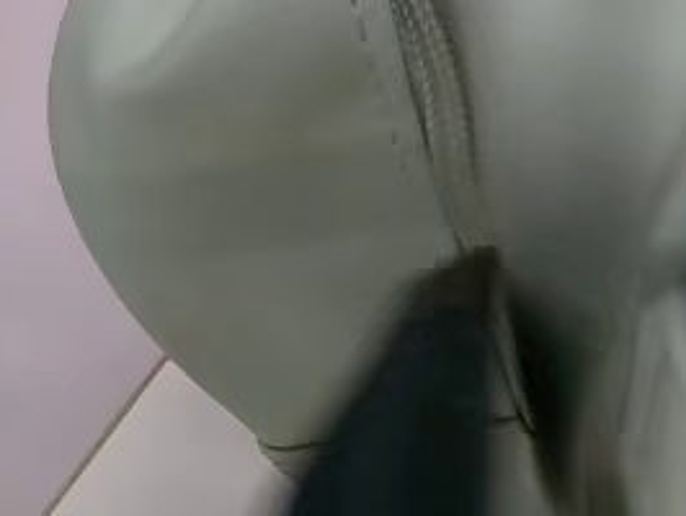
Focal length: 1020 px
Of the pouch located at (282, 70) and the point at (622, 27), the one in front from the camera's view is the point at (622, 27).
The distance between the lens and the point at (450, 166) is 0.10 m.
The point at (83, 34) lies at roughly 0.11 m from the camera.
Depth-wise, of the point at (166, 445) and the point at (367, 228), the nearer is the point at (367, 228).
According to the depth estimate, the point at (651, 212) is 0.08 m from the camera.
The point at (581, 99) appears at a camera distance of 0.08 m.
